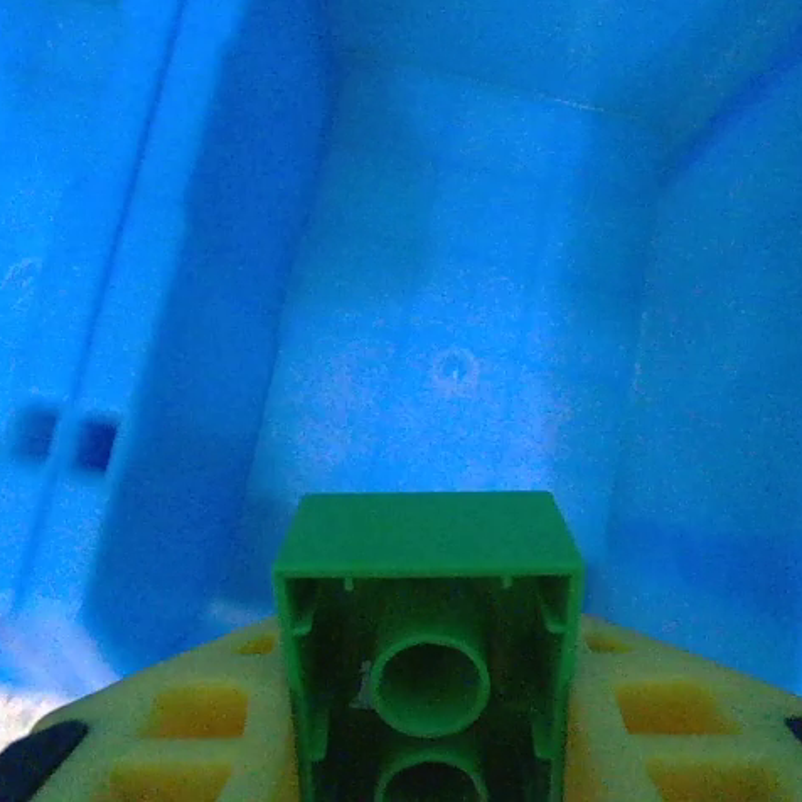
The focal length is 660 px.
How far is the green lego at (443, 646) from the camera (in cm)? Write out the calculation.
Physical size ≈ 2.9 cm
Edge pixels: (282, 646), (573, 646)
Size in pixels = 573 − 282 = 291 px
Distance from the camera = focal length × physical size ÷ size in pixels = 660 × 2.9 ÷ 291 = 6.6 cm
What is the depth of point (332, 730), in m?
0.061
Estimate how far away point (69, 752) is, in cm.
5.8
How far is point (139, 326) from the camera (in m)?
0.121
